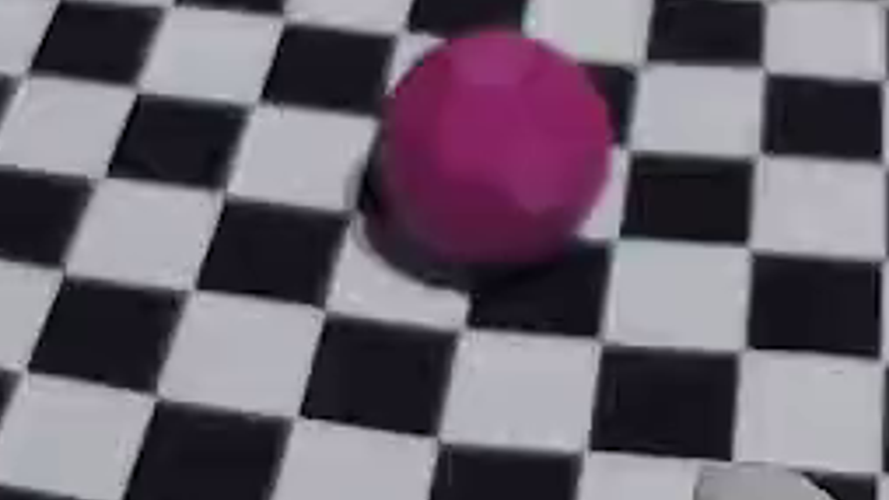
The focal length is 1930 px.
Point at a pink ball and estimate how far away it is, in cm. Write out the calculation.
Location: (491, 127)
Edges: (379, 148), (610, 148)
Apparent size = 610 - 379 = 231 px
Actual size ~ 3.3 cm
Depth = focal length * actual size / apparent size = 1930 * 3.3 / 231 = 27.6 cm
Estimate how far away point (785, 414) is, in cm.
26.5
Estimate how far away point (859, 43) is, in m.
0.320
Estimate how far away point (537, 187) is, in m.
0.265
